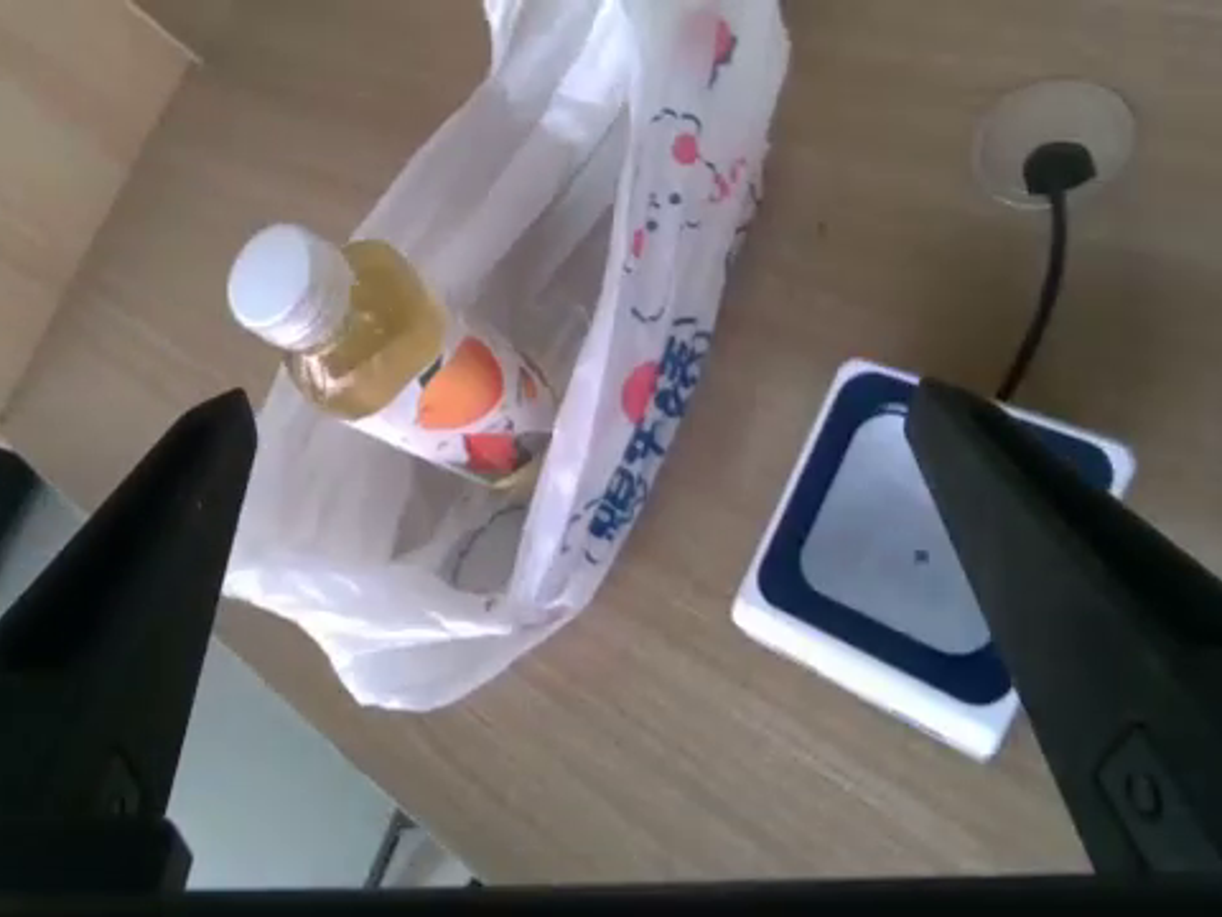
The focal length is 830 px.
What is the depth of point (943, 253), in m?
0.354
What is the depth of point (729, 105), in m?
0.371
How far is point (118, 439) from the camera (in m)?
0.560
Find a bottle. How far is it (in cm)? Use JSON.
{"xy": [413, 373], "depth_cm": 31.1}
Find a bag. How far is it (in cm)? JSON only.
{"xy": [497, 238], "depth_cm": 44.1}
